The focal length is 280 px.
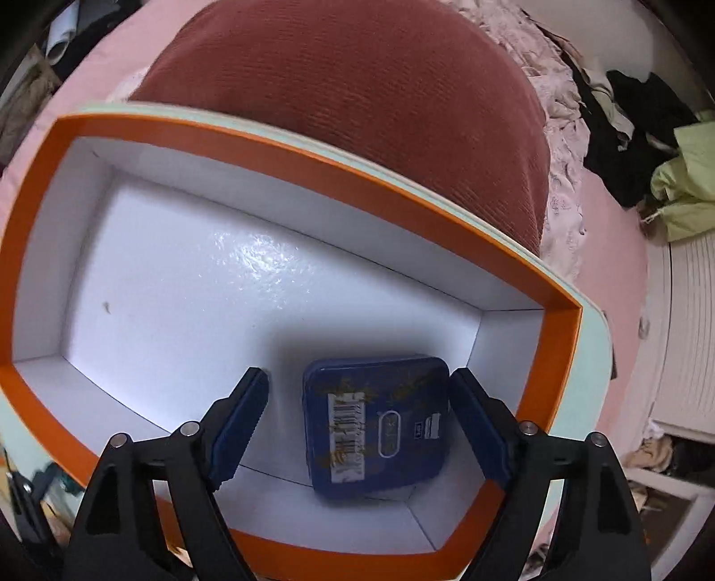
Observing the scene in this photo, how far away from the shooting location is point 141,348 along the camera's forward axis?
109mm

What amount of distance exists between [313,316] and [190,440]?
8.2 centimetres

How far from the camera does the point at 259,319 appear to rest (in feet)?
0.411

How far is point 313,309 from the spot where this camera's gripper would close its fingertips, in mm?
41

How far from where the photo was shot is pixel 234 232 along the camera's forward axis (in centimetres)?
12.1

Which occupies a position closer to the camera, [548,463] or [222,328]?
[548,463]

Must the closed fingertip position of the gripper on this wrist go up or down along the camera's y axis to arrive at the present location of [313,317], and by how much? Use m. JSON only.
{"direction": "up", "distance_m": 0.029}

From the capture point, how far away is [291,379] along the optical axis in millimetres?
129

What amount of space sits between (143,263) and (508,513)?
17.6 cm

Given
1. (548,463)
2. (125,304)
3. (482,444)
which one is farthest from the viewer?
(125,304)

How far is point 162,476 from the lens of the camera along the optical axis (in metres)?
0.049

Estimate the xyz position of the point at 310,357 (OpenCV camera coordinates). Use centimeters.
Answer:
(-2.5, 2.7, 13.1)

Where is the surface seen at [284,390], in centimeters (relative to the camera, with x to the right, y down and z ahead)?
(-3.8, 4.5, 12.8)

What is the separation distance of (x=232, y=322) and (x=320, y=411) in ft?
0.195

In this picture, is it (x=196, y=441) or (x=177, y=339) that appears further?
(x=177, y=339)

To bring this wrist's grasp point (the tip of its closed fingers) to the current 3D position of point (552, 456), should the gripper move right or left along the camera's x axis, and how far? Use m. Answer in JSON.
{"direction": "right", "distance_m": 0.054}

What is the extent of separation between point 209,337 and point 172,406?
0.047m

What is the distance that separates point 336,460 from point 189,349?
8.9 centimetres

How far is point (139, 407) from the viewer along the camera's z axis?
4.23 inches

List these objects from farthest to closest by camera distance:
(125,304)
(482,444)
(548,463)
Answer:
(125,304)
(482,444)
(548,463)

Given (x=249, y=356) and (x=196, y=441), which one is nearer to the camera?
(x=196, y=441)

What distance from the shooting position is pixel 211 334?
4.70 inches

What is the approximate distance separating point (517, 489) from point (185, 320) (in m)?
0.147

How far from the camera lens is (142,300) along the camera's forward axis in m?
0.110

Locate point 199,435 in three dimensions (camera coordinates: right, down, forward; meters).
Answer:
(-0.047, 0.040, 0.064)

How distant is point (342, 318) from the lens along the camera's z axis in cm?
13.3

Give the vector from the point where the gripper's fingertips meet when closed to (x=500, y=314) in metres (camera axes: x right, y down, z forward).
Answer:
(0.075, -0.029, 0.006)
